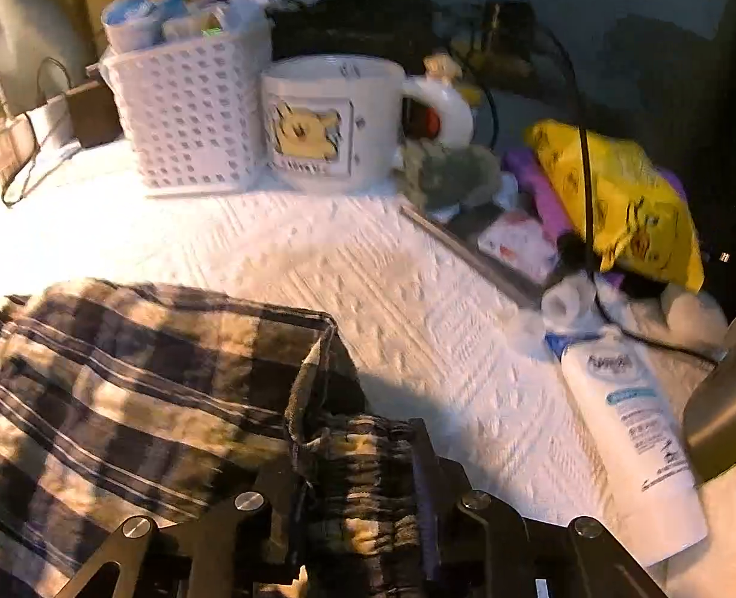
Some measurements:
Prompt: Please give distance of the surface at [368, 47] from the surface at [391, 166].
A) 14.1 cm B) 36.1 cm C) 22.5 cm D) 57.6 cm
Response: A

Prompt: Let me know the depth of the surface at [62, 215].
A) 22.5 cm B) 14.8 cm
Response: A

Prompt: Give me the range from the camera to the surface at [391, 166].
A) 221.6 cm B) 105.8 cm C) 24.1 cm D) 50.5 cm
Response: C

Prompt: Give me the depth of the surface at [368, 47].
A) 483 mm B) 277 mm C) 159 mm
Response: B

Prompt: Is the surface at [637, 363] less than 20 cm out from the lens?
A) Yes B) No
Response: A

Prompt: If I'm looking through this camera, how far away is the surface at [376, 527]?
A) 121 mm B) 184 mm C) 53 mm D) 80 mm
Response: D

